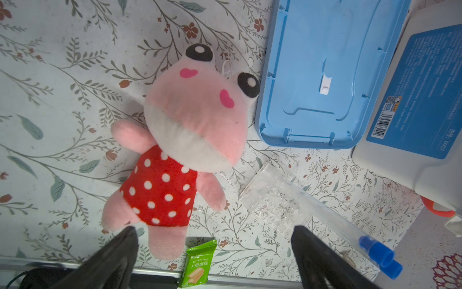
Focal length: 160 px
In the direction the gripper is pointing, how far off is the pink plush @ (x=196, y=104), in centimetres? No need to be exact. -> 7 centimetres.
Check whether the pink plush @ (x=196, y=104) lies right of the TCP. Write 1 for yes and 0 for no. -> 0
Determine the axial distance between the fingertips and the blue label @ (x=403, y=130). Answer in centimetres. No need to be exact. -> 18 centimetres.
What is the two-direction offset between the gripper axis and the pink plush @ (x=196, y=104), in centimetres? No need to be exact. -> Left by 2 centimetres / up by 6 centimetres.
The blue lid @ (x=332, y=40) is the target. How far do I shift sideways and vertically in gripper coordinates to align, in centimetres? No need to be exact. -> Right by 18 centimetres / up by 11 centimetres.
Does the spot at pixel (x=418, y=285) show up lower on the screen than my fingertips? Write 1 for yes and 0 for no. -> 1.
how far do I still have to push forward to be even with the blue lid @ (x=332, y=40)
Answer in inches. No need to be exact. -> 9 inches.
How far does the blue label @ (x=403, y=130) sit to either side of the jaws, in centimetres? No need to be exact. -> Right by 31 centimetres.
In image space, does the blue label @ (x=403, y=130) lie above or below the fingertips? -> Above.
